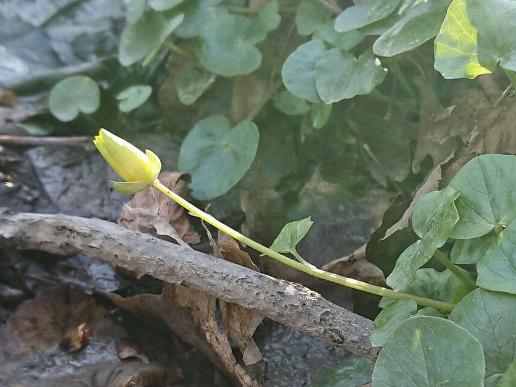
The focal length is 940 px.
Compare the thin stem at (x=296, y=263) with the dry stick at (x=175, y=270): which one is closer to the camera?
The thin stem is in front.
